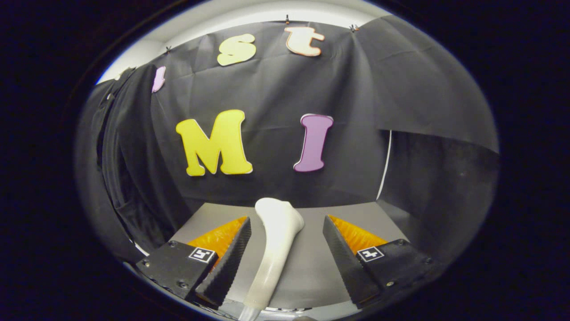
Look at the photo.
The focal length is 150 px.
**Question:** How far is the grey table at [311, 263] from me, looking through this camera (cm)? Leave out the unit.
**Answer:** 20.1

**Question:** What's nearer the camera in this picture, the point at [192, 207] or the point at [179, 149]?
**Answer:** point at [179, 149]

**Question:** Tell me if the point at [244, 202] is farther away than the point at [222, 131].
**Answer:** yes

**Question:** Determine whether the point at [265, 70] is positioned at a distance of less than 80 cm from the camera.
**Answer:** yes

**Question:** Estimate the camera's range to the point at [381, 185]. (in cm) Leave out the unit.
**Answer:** 64.0

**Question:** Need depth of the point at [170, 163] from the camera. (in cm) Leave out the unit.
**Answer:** 56.5

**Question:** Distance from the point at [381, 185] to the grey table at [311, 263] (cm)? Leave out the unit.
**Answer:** 62.6

